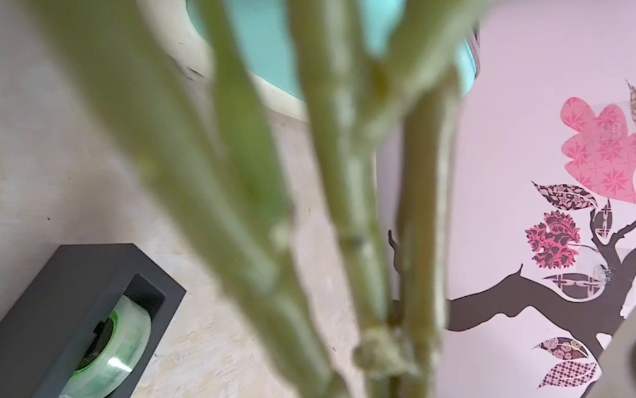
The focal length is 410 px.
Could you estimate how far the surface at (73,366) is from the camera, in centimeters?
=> Approx. 19.8 cm.
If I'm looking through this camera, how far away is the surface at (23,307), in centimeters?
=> Approx. 22.8 cm.
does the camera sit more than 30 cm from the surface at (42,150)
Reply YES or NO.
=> NO.
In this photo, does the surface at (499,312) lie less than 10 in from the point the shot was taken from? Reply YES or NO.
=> NO.
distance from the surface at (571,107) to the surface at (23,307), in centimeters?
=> Approx. 68.3 cm.
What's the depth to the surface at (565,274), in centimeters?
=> Approx. 58.5 cm.
